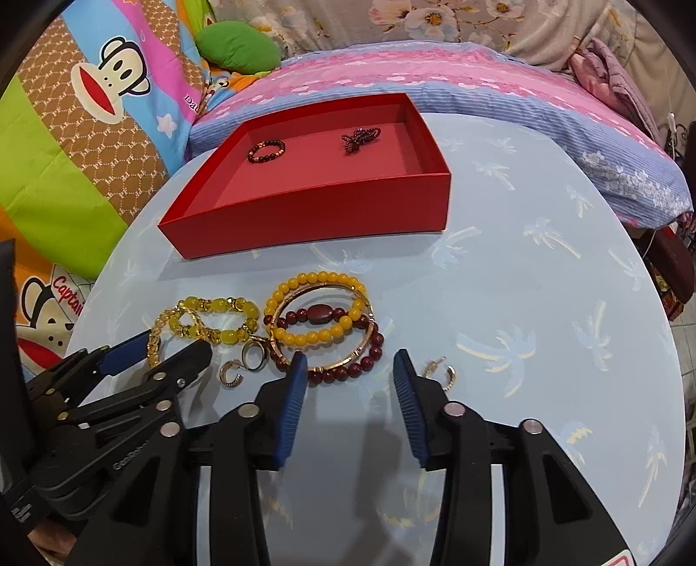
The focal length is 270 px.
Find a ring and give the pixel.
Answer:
(255, 355)

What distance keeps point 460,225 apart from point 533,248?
6.4 cm

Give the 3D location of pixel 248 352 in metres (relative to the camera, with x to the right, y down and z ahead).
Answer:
(-0.067, 0.040, 0.167)

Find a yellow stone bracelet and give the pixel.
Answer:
[205,322]

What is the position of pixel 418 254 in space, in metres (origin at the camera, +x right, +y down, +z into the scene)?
(0.049, -0.027, 0.187)

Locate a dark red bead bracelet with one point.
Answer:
[348,370]

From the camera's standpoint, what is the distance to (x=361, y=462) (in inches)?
4.71

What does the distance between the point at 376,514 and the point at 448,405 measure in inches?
3.22

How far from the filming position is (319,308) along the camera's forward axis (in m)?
0.171

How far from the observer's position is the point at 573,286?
148 mm

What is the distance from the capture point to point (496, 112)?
332 millimetres

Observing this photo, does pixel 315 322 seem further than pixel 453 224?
No

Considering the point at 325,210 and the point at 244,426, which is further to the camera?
the point at 325,210

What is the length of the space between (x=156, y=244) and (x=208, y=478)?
0.895 ft

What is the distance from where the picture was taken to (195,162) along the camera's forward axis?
404 millimetres

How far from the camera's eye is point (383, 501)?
4.15 inches

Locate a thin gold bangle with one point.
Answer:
(361, 348)

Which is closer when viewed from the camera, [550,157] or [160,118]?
[550,157]

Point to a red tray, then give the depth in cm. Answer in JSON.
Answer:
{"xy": [305, 218], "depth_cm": 18.8}

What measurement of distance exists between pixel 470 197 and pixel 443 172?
65mm

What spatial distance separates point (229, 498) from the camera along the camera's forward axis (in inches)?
1.71

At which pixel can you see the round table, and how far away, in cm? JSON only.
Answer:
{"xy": [543, 283], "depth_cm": 15.5}

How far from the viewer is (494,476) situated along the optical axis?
10.1 cm
